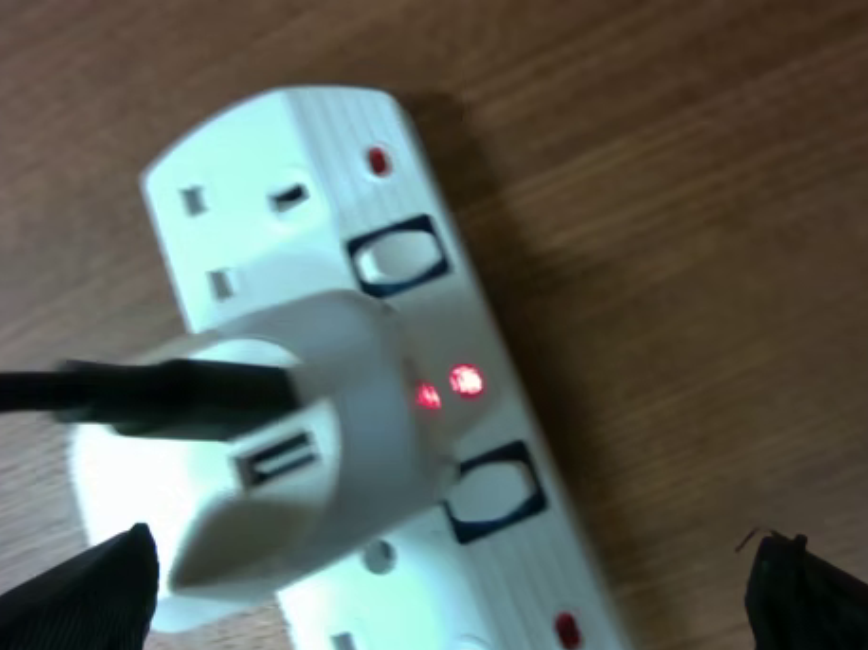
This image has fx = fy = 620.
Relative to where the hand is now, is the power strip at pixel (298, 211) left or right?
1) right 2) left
2) left
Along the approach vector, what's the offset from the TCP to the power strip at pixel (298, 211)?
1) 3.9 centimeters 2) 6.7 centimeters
2) 6.7 centimeters
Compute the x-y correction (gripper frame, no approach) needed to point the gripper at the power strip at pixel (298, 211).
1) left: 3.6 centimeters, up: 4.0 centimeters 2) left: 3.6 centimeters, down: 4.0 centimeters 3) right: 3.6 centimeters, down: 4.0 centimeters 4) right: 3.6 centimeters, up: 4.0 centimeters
1) left: 3.6 centimeters, up: 4.0 centimeters
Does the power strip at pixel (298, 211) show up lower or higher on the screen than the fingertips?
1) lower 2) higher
2) higher
